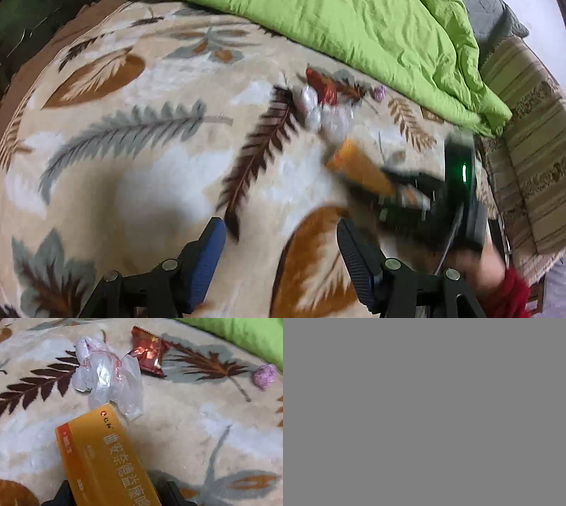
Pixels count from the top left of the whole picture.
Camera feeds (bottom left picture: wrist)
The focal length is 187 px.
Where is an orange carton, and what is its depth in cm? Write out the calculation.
Position in the image: (112, 484)
Edges: (75, 503), (147, 473)
Apparent size = √((147 − 75)² + (503 − 473)²) = 78 px
Real size ≈ 4.5 cm
Depth = focal length × real size ÷ apparent size = 187 × 4.5 ÷ 78 = 10.8 cm
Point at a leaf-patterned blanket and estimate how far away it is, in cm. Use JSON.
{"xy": [0, 439], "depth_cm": 14.9}
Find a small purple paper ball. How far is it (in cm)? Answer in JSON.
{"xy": [264, 376], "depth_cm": 16.2}
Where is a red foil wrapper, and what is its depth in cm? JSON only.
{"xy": [150, 352], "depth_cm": 17.4}
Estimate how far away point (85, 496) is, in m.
0.101
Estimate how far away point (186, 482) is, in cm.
12.4
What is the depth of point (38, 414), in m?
0.165
